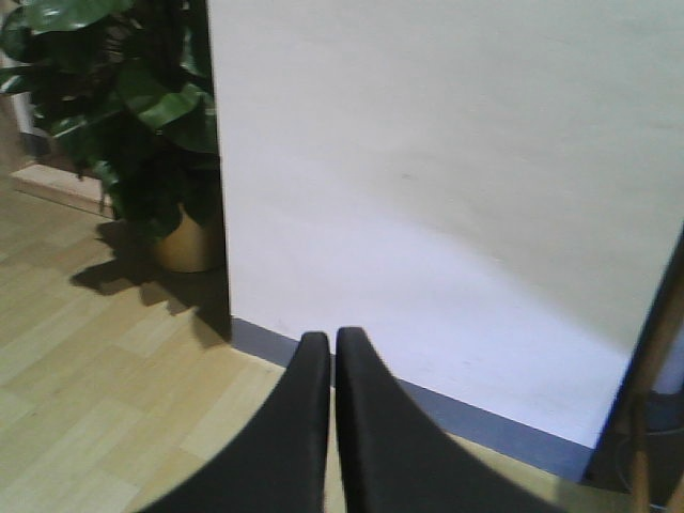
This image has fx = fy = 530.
which is nearer, the spot at (603, 104) or the spot at (64, 95)
Answer: The spot at (603, 104) is the nearer one.
Of the spot at (157, 389) and the spot at (449, 454), which sits deeper in the scene?
Answer: The spot at (157, 389) is further away.
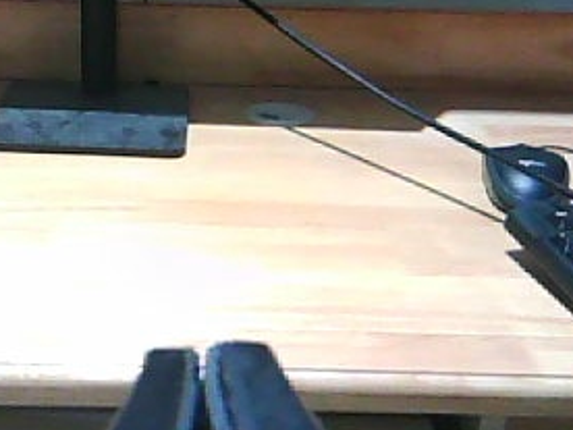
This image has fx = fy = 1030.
which is nearer, the spot at (511, 61) or the spot at (194, 318)
Answer: The spot at (194, 318) is the nearer one.
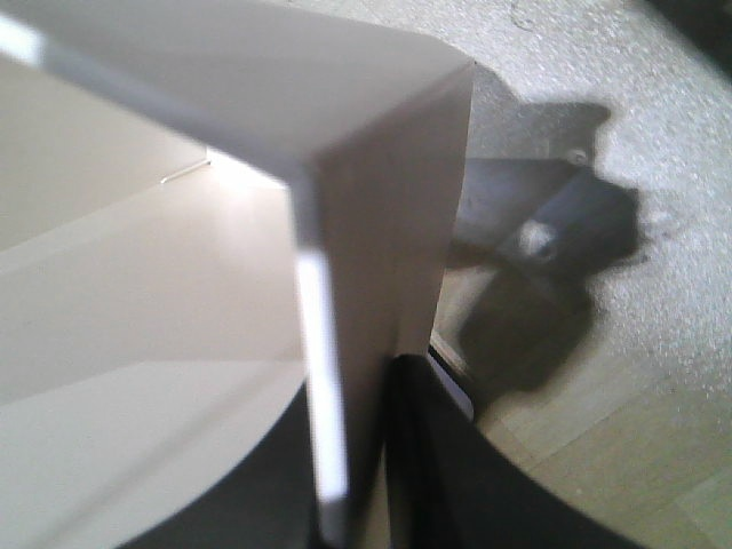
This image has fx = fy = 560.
which is nearer, the bin wall located at (366, 228) or the spot at (533, 395)
Answer: The bin wall located at (366, 228) is the nearer one.
